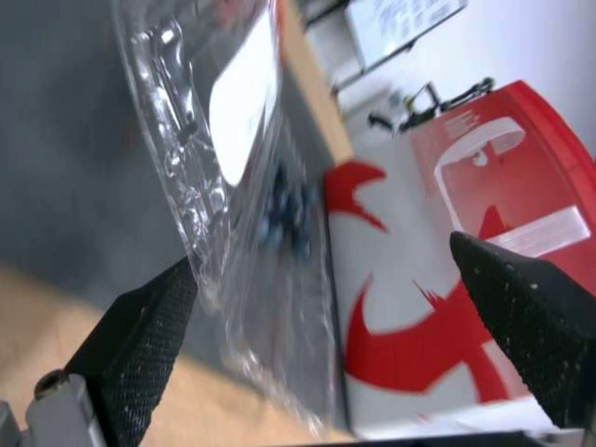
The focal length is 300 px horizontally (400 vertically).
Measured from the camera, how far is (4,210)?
0.099 m

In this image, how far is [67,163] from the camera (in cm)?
12.1

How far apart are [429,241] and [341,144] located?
40.6cm

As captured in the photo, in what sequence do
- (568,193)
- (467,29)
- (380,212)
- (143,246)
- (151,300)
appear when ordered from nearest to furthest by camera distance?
(151,300), (143,246), (568,193), (380,212), (467,29)

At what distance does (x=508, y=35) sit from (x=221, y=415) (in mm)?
3351

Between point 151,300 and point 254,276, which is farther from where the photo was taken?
point 254,276

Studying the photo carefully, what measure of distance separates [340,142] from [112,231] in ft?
2.045

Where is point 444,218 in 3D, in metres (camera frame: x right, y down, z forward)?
(0.169, -0.006, 0.347)

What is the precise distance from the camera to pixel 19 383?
9.2cm

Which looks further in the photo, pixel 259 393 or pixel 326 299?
pixel 326 299

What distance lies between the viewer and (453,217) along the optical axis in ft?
1.087

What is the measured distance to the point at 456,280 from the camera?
319 millimetres

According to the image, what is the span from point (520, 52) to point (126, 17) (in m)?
3.444

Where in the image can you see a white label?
(241, 118)

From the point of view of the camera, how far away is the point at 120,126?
149 mm

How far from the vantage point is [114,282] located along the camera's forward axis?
0.127 m

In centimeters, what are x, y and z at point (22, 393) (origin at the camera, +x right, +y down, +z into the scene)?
(-8.6, 3.9, 9.2)

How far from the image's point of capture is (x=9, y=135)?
105mm
